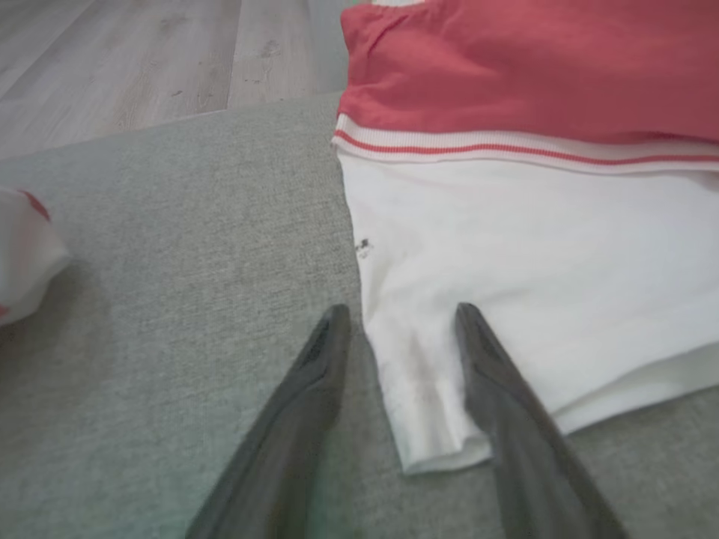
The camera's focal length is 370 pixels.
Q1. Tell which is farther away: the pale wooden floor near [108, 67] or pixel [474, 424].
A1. pale wooden floor near [108, 67]

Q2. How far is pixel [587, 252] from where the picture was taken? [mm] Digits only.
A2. 103

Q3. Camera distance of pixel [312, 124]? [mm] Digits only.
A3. 183

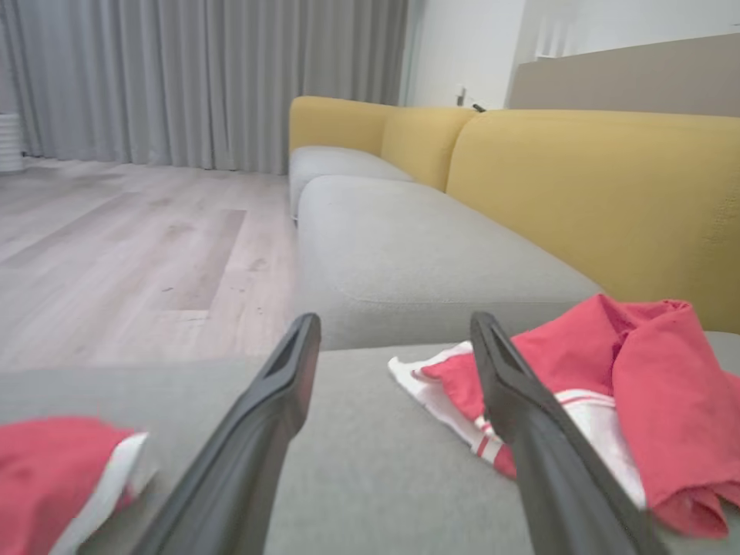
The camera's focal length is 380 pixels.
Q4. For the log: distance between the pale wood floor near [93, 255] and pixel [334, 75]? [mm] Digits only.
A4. 2560

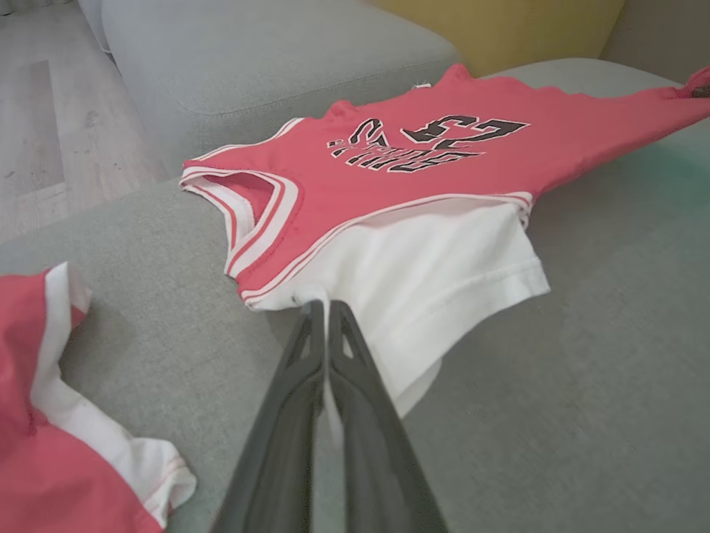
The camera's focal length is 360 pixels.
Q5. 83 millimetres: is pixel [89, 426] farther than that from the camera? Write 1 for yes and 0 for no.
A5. 1

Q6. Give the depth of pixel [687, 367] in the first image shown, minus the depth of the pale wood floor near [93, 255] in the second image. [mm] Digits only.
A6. -1333

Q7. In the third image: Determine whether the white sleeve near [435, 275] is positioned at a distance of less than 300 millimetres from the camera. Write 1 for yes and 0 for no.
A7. 1

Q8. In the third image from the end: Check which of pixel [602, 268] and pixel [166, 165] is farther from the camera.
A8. pixel [166, 165]

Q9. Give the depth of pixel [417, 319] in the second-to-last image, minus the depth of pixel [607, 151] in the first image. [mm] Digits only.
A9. 444

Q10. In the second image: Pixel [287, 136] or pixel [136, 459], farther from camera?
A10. pixel [287, 136]

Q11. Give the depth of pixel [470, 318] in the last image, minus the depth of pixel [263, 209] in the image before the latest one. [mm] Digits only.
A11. -2141

